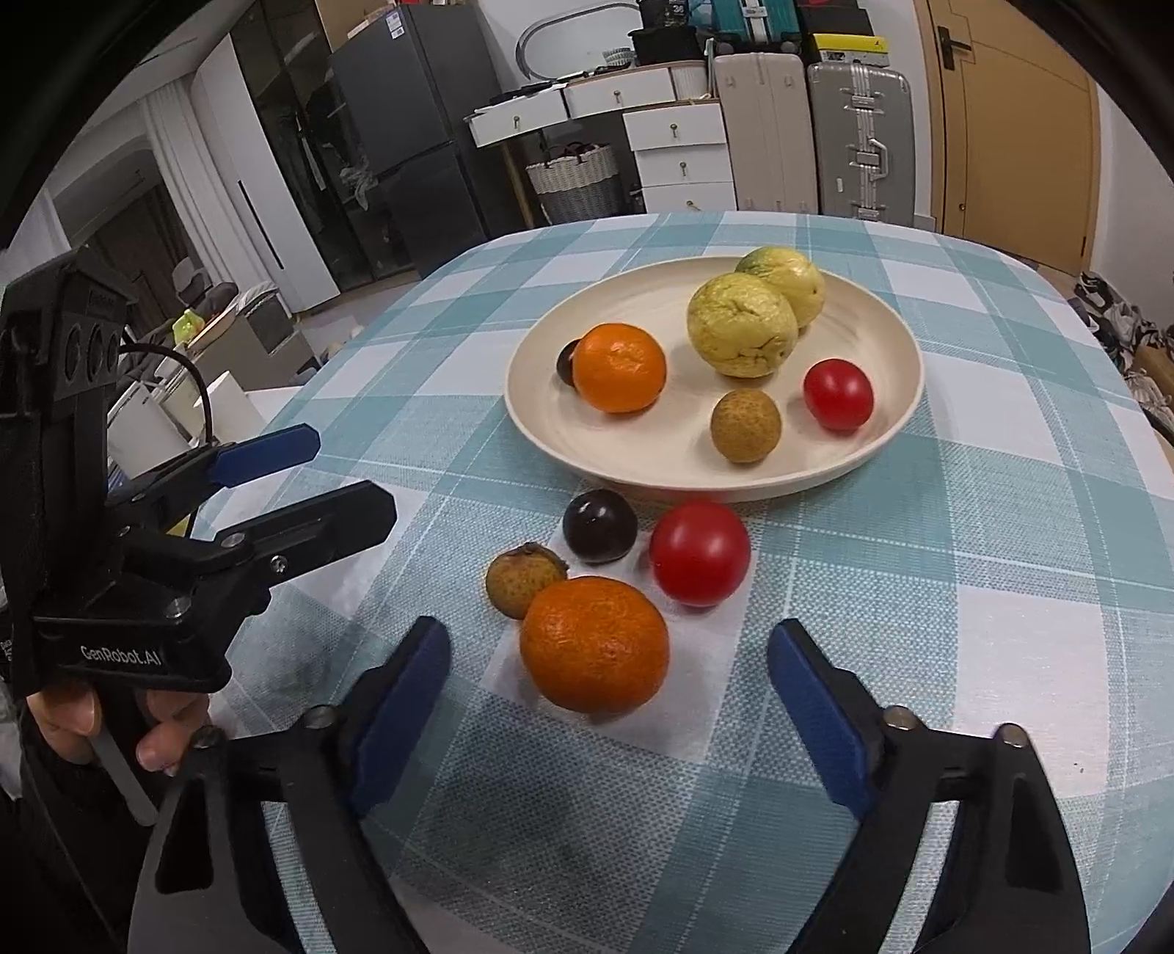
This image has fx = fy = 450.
Query: Please work out how wide the red tomato at (698,548) is.
[1] 3cm [2] 6cm [3] 4cm
Result: 1
Query: what is distance between the red tomato at (698,548) and the cream plate at (658,452)
[1] 10cm [2] 5cm [3] 7cm
Result: 3
Query: How far is the red tomato at (698,548) from where the picture was taken?
[1] 54cm [2] 12cm [3] 26cm [4] 6cm
Result: 2
